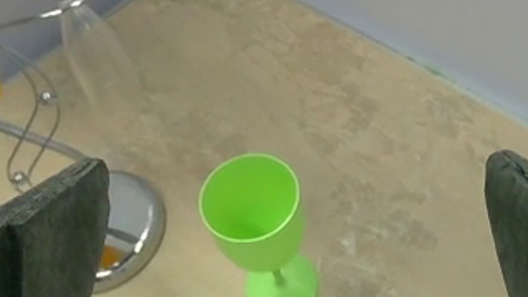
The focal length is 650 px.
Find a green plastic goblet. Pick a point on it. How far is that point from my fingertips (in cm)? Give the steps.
Where the fingertips would meet: pixel (295, 160), depth ≈ 15.0 cm
Green plastic goblet: pixel (249, 198), depth ≈ 58.0 cm
Ahead = object depth - fingertip depth = 58.0 - 15.0 = 43.0 cm
Right of the fingertips ≈ -4.3 cm
Down from the fingertips ≈ 7.9 cm
Straight-line distance = √(ahead² + right² + down²) = √(43.0² + (-4.3)² + 7.9²) = 43.9 cm
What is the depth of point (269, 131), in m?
0.793
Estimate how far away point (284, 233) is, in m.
0.518
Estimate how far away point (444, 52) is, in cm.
80.6
